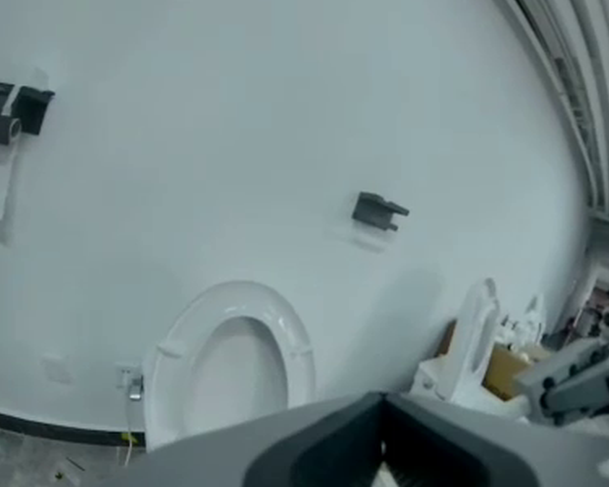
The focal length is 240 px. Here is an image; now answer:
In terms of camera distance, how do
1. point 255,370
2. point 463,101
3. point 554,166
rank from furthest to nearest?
point 554,166, point 463,101, point 255,370

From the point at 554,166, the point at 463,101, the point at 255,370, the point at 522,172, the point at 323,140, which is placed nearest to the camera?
the point at 255,370

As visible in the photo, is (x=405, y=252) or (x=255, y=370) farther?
(x=405, y=252)

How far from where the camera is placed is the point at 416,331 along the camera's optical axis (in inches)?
45.41

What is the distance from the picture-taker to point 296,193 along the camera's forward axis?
2.597ft

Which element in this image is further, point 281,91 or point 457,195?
point 457,195

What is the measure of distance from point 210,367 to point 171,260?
0.36m

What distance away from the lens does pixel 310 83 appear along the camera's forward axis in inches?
28.55

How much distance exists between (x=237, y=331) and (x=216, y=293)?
106 millimetres

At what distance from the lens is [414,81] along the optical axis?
0.83m

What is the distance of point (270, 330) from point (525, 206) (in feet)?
6.31

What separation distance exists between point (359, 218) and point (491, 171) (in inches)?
36.36

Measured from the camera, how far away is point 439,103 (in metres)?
0.89

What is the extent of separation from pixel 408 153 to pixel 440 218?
362 mm

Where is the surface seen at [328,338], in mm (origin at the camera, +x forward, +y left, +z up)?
(953, -88, -387)

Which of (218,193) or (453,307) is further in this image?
(453,307)

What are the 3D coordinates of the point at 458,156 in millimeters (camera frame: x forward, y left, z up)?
(991, -703, 442)

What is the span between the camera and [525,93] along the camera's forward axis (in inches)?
42.35

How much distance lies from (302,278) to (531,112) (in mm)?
1876

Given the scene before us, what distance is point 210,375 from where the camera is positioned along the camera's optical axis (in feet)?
1.56

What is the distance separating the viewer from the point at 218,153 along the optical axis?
694 mm

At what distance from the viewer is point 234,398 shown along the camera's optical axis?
0.49 metres

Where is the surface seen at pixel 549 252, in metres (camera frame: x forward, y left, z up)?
(1.737, -2.515, -0.010)
